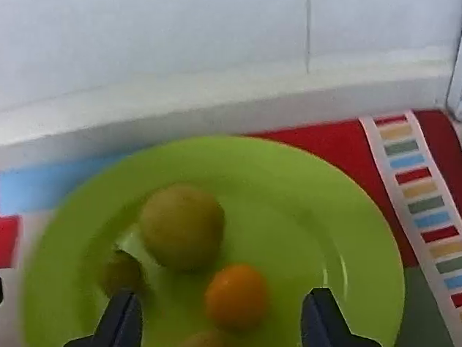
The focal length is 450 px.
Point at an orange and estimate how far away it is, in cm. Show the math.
Pixel: (236, 290)
Edges: (236, 264), (236, 329)
Apparent size = 329 − 264 = 65 px
Actual size ≈ 3.4 cm
Depth = focal length × actual size / apparent size = 450 × 3.4 / 65 = 23.5 cm
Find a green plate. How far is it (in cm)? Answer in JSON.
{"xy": [302, 221], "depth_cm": 27.8}
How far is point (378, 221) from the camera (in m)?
0.257
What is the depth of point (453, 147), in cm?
30.7
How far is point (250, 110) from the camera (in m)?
0.326
